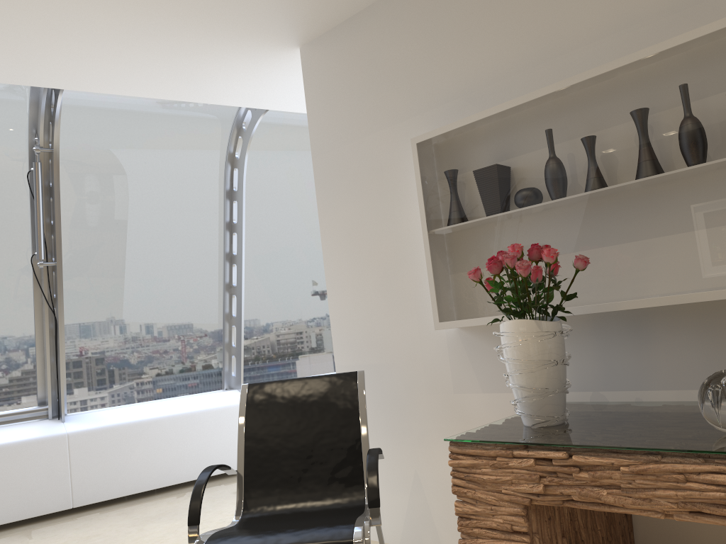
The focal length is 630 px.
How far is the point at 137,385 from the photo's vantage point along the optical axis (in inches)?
224

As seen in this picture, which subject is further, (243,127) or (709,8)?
(243,127)

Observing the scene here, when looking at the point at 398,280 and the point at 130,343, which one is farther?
the point at 130,343

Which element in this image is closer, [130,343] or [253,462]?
[253,462]

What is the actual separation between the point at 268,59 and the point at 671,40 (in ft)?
8.12

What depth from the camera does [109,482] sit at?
501 centimetres

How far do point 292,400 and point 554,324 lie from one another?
1425 mm

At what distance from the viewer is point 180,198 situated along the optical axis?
5648 mm

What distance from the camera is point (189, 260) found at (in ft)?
18.9

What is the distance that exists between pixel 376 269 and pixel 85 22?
1.99m

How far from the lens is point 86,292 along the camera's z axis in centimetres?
533

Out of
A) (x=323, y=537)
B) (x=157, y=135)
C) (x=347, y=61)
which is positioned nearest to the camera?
(x=323, y=537)

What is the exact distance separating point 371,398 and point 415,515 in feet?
2.10

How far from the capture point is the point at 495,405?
2905 mm

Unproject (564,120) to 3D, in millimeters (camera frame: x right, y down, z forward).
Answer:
(793, -598, 2472)

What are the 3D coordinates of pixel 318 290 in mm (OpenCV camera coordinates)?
(-463, 196, 6571)

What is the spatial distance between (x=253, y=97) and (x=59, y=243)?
2064mm

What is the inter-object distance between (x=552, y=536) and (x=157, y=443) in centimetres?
401

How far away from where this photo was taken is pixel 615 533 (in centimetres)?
236

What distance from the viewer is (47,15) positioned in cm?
316

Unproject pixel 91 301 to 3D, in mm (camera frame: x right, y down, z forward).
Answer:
(-2314, 251, 5365)

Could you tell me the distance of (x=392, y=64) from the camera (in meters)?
3.31

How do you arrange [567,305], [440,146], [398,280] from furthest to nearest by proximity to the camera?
[398,280]
[440,146]
[567,305]
